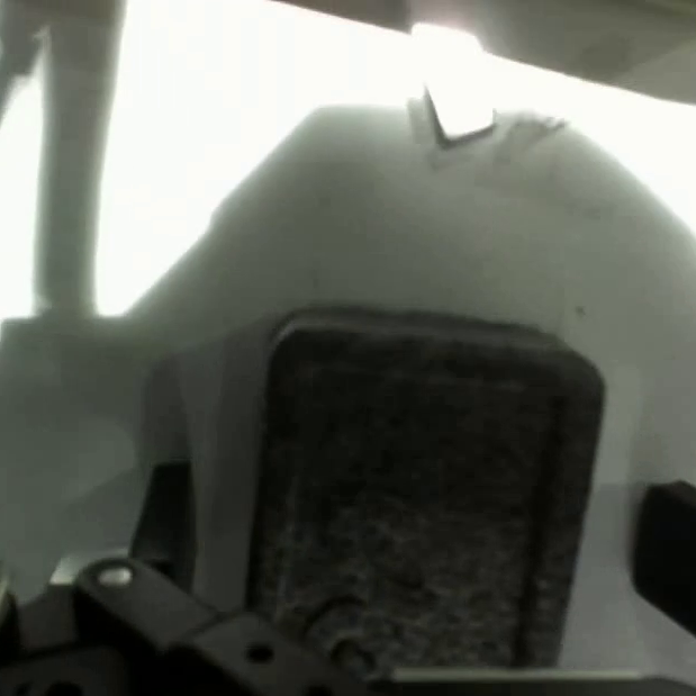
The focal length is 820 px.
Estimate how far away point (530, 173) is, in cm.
14.0
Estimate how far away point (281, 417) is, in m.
0.145
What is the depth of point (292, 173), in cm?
14.6
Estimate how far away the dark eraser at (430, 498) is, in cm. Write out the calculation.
Physical span ≈ 5.7 cm
Endpoints: (257, 480), (583, 515)
Span in the image = √((583 − 257)² + (515 − 480)²) = 328 px
Depth = focal length × physical span / span in the image = 820 × 5.7 / 328 = 14.2 cm
